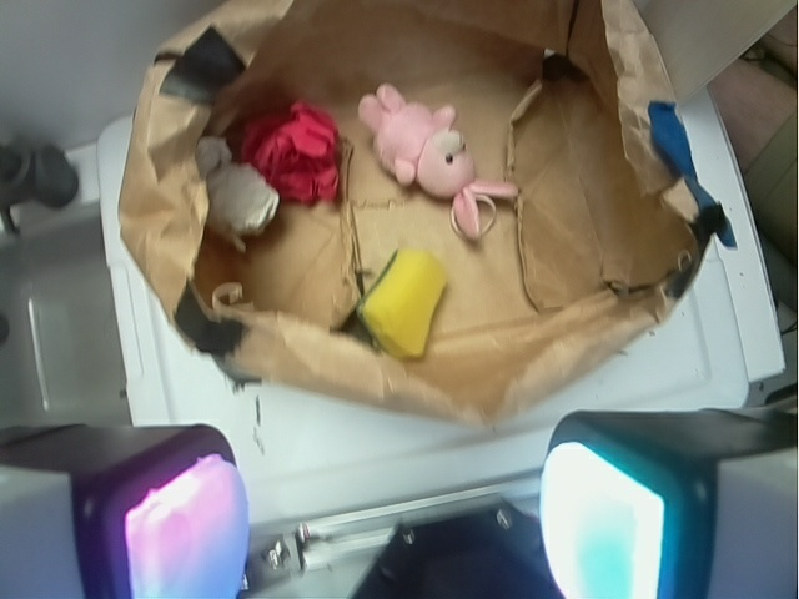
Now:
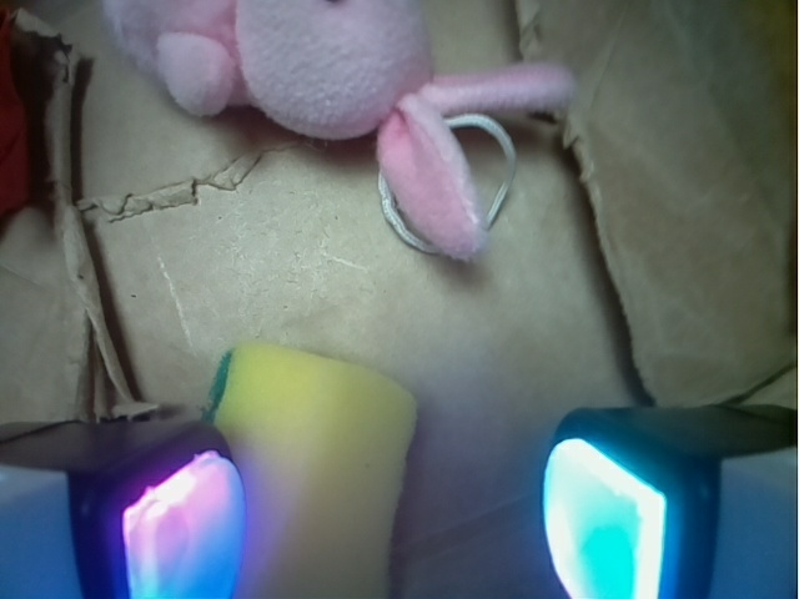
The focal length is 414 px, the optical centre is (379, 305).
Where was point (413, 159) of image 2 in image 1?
[463, 207]
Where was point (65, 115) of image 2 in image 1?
[345, 168]
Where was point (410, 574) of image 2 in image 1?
[439, 342]
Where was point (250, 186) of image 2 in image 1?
[407, 206]
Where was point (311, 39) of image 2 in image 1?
[440, 171]
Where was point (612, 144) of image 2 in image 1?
[536, 209]
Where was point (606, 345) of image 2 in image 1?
[519, 278]
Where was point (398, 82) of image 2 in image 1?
[463, 183]
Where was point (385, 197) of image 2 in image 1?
[452, 217]
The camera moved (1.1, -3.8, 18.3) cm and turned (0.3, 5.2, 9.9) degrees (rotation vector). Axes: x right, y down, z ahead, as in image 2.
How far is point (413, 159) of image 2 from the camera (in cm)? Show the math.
In image 1: (463, 207)
Lens distortion: small
With the camera's turn undone = (463, 207) rotated by (-0.3, -5.2, -9.9) degrees = (407, 201)
Parallax in y = 201 − 159 = 42 px
Pixels from centre = 201 − 305 = -104 px
Depth = (focal length × move down − pixels from centre × move ahead) ÷ parallax = (414 × (-3.8) − (-104) × 18.3) ÷ 42 = (-1573.2 − (-1903.2)) ÷ 42 = 330 ÷ 42 = 7.9 cm
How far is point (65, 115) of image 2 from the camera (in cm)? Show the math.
In image 1: (345, 168)
Lens distortion: too large to triangulate
Depth ≈ 9.1 cm
